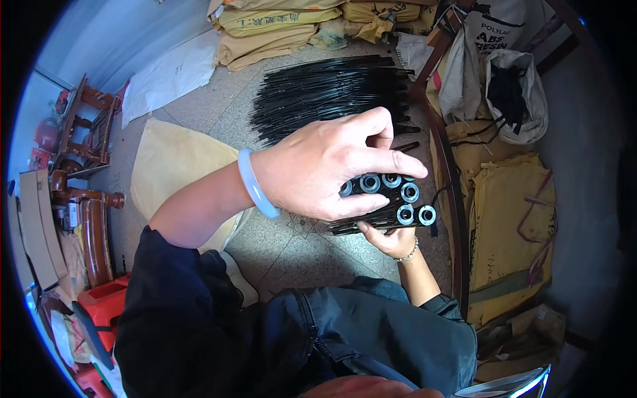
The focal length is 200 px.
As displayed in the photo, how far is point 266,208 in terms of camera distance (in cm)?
16.3

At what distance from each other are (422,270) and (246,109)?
0.862 meters

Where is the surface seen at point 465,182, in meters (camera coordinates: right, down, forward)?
(0.550, -0.044, 0.641)

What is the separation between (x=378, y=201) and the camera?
178mm

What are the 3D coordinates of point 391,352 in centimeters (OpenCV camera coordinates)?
(8.5, 19.2, 18.1)

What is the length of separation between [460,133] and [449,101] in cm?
17.6

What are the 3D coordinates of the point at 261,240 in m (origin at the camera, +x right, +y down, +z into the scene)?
(-0.225, 0.173, 0.715)

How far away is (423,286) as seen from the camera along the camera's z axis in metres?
0.301

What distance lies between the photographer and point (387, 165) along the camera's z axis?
14.8 centimetres

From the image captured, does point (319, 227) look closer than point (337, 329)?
No

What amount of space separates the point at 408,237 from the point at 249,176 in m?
0.229

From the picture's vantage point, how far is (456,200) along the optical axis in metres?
0.562

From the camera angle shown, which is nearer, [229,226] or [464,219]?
[464,219]

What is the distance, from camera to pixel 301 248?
70.4 cm

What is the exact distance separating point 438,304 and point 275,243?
22.44 inches

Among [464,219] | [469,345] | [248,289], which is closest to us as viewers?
[469,345]

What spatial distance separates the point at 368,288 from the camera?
315mm

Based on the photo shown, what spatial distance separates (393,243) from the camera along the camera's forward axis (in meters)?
0.262

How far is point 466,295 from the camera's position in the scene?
1.753ft

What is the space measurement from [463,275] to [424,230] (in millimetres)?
236

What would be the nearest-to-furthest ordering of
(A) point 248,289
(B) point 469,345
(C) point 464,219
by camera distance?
(B) point 469,345 < (C) point 464,219 < (A) point 248,289

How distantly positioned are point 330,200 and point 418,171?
7.9 centimetres

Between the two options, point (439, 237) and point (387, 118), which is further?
point (439, 237)
